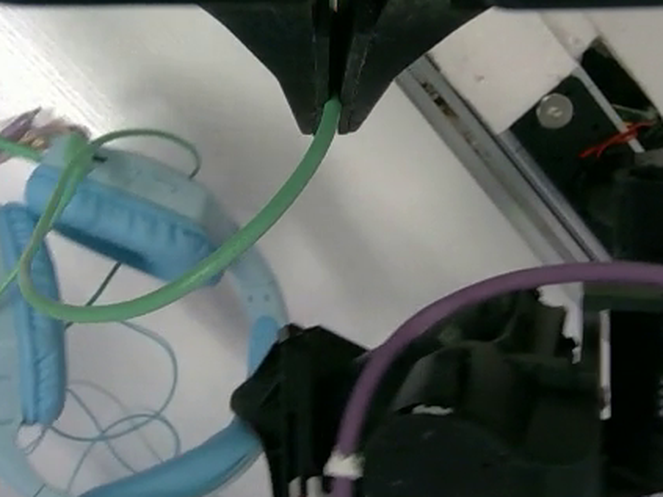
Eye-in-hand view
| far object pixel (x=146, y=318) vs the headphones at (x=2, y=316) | pixel (x=146, y=318) |
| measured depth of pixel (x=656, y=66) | 20.5 inches |
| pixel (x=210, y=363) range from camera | 21.8 inches |
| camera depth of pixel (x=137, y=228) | 11.9 inches |
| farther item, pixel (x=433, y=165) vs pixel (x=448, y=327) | pixel (x=433, y=165) |
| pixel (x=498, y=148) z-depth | 20.7 inches |
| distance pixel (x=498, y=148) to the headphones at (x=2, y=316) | 15.6 inches |
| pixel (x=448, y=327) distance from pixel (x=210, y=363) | 13.5 inches |
